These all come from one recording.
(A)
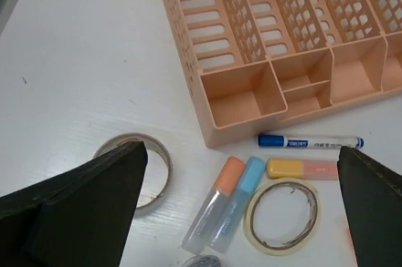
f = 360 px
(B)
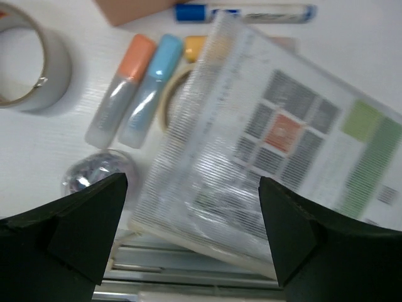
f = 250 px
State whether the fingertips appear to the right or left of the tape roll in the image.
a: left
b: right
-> b
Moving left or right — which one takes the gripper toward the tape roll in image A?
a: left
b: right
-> b
